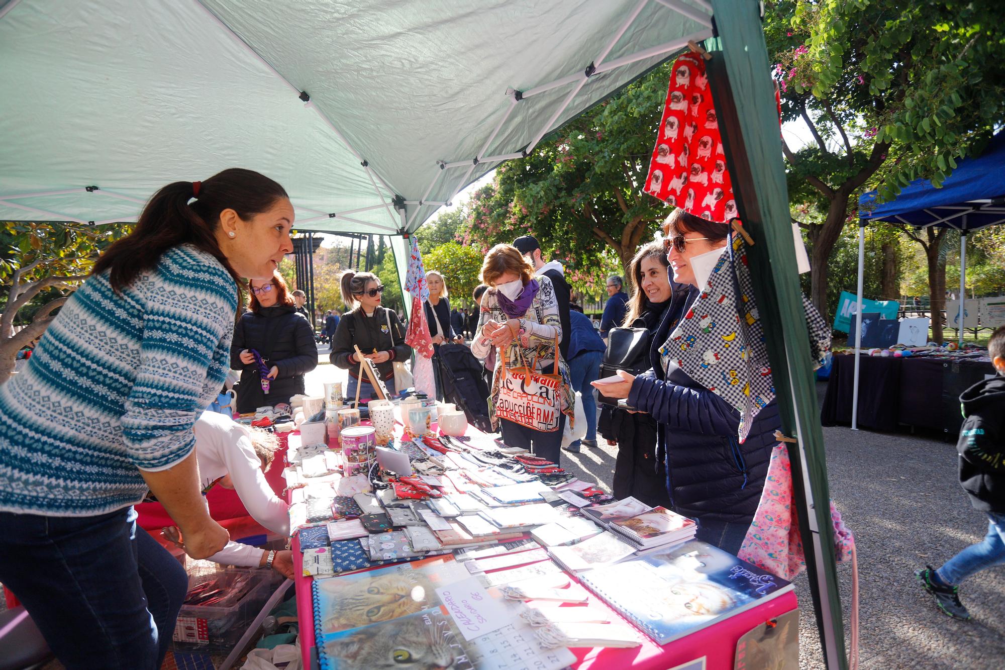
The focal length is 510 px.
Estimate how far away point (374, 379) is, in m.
2.752
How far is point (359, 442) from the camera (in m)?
2.012
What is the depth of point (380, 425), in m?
2.379
